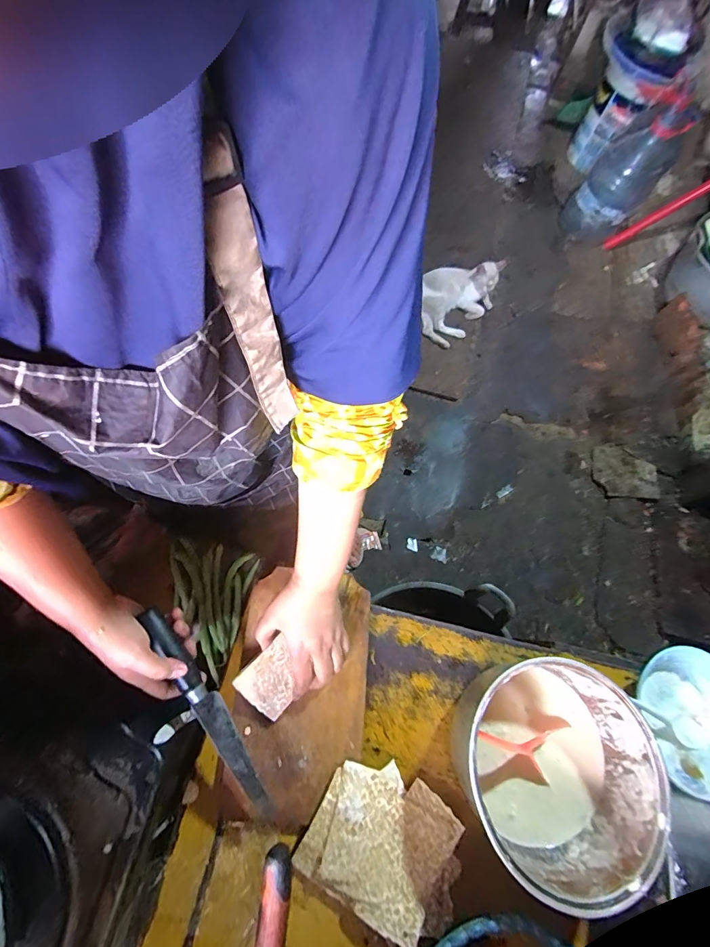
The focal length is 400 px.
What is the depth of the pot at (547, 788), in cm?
44.2
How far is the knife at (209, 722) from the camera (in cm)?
42.3
